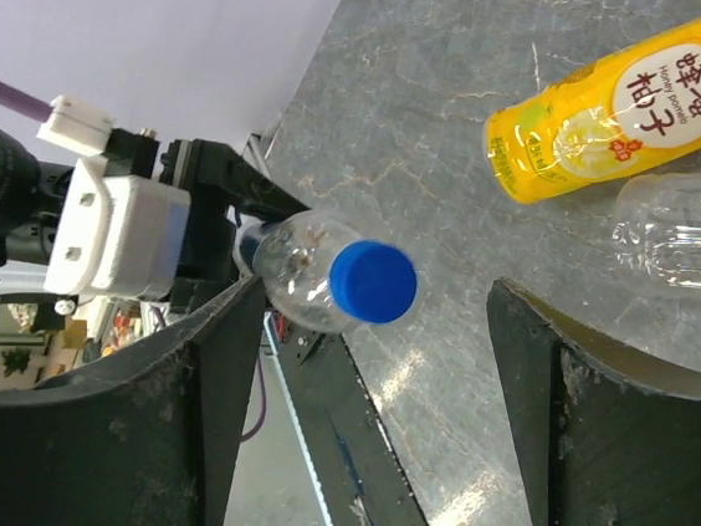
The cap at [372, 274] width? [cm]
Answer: It's about 3.3 centimeters across.
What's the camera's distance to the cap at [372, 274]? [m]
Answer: Roughly 0.174 meters from the viewpoint.
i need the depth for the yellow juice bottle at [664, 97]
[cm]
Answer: 24.4 centimeters from the camera.
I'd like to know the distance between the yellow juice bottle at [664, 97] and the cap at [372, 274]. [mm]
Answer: Straight line: 182 millimeters.
